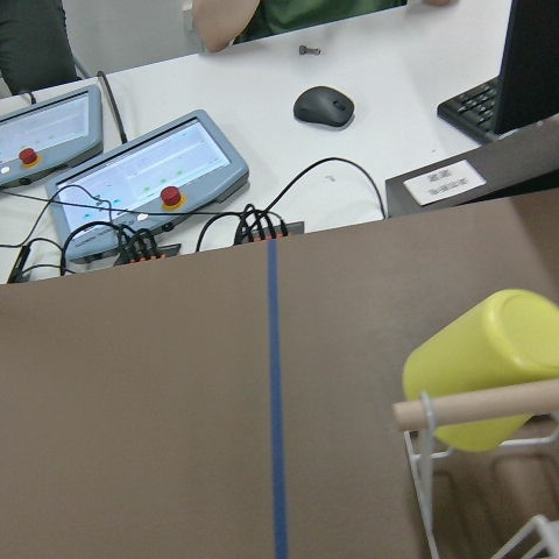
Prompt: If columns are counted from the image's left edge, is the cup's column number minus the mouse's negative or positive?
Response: positive

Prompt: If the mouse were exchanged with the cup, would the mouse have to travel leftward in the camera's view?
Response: no

